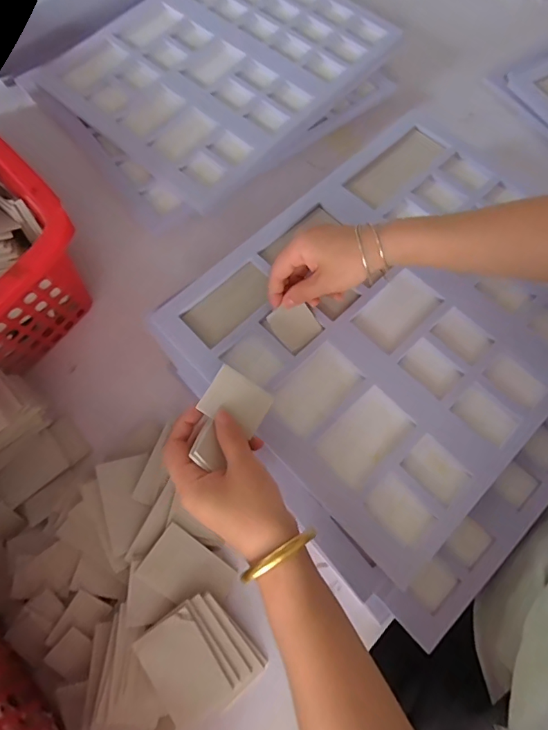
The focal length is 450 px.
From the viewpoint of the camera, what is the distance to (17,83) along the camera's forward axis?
679 millimetres

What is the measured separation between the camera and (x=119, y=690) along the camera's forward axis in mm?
414

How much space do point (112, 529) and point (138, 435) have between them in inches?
3.75

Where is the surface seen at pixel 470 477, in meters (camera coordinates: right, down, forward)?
(0.178, 0.101, 0.403)

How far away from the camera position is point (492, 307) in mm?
455

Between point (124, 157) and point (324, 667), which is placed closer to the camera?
point (324, 667)

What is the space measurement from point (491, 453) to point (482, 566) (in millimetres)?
102

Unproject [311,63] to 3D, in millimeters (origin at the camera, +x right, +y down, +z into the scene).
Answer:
(54, -439, 620)

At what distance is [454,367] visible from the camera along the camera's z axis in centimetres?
43.8

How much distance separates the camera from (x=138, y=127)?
1.964ft

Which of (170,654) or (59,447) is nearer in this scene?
(170,654)

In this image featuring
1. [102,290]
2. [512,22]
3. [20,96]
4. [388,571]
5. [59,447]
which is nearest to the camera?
[388,571]

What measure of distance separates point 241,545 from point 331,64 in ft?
2.114

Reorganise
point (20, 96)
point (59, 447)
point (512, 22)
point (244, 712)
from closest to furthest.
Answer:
1. point (244, 712)
2. point (59, 447)
3. point (20, 96)
4. point (512, 22)

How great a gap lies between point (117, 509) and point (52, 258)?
0.247 metres

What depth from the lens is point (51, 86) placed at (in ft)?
2.054

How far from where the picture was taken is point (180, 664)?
0.420 m

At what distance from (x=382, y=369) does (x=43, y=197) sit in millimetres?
363

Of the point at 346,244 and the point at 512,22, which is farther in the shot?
the point at 512,22

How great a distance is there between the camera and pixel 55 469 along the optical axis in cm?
50.0

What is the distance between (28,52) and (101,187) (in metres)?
0.280

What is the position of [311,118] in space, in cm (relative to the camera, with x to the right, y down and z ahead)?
(5.4, -35.1, 61.0)

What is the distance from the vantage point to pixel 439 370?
44.5 cm
